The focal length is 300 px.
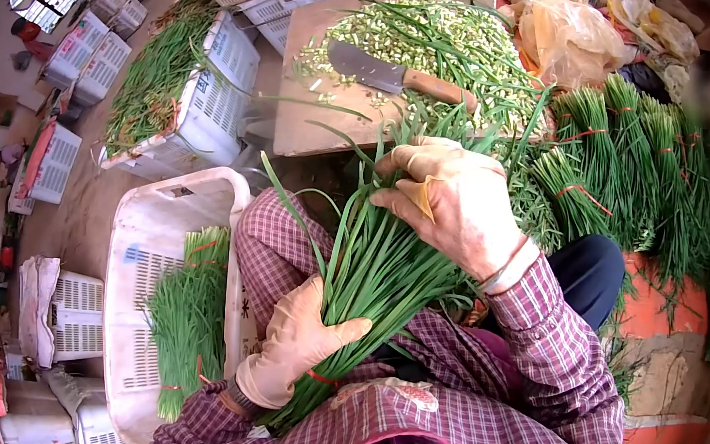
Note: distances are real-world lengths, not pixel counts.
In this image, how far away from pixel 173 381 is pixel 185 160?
657 mm

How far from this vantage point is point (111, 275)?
566 mm

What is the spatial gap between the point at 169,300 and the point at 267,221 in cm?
47.4

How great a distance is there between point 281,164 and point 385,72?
1.878ft

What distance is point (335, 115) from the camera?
17.70 inches

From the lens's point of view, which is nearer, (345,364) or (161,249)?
(345,364)

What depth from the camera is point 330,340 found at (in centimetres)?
27.1

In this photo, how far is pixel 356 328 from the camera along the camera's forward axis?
0.949 feet

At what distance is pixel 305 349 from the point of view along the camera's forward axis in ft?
0.85

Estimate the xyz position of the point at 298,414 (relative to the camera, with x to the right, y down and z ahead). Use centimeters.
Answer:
(-6.3, 22.7, 29.5)

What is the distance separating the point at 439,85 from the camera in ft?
1.26

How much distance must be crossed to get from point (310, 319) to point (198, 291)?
1.746 feet

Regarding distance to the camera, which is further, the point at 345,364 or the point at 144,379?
the point at 144,379

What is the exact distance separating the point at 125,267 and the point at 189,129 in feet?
1.37

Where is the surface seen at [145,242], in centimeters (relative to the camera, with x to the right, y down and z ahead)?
(-58.4, 4.6, 68.4)

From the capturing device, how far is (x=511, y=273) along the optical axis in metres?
0.19

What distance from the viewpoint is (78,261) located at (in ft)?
3.88

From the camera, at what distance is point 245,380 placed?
24.4cm

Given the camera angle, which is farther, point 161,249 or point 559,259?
point 161,249

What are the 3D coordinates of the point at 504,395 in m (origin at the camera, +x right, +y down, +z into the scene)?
(0.200, 0.218, 0.302)

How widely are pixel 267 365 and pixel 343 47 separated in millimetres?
513
